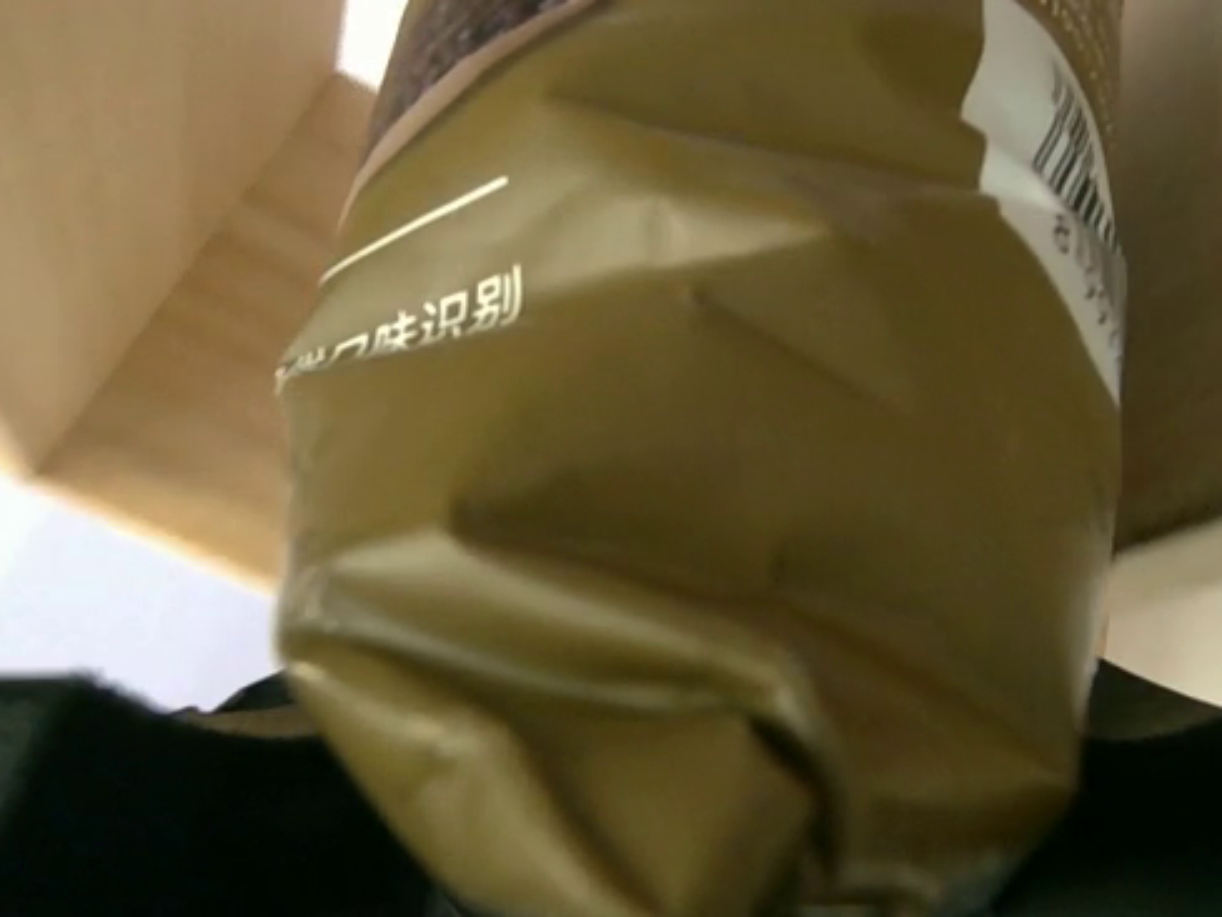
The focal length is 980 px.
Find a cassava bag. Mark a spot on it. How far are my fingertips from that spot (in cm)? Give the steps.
Where the fingertips would meet: at (706, 514), depth ≈ 14.9 cm
Cassava bag: at (699, 374), depth ≈ 6.5 cm
Forward = object depth - fingertip depth = 6.5 - 14.9 = -8.4 cm
Right of the fingertips ≈ 0.1 cm
Down from the fingertips ≈ -2.0 cm
Total distance = √(forward² + right² + down²) = √((-8.4)² + 0.1² + (-2.0)²) = 8.6 cm
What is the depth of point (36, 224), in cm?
23.2
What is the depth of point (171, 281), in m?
0.336
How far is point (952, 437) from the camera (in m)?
0.070
